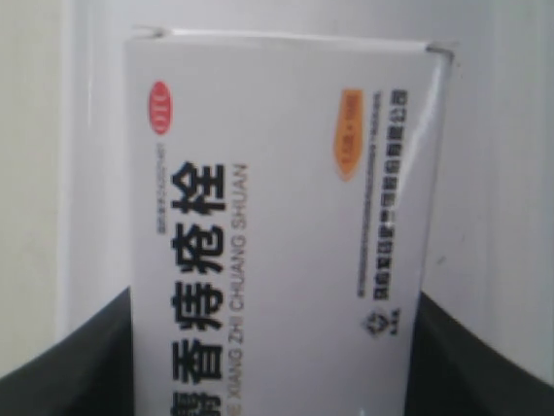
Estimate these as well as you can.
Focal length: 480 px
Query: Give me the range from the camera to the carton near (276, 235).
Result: It's roughly 84mm from the lens.
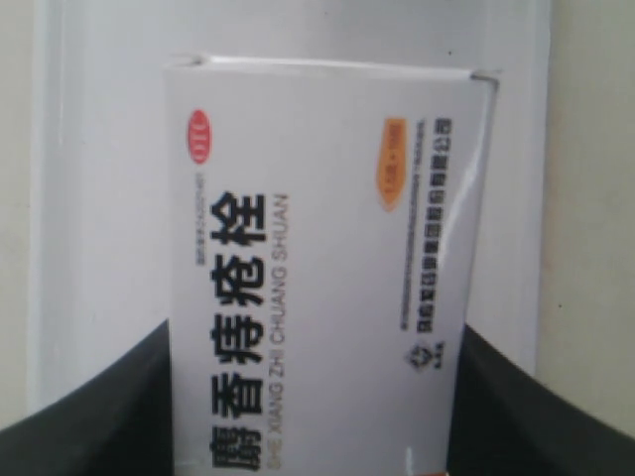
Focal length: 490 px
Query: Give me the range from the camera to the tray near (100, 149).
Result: It's roughly 204mm from the lens.
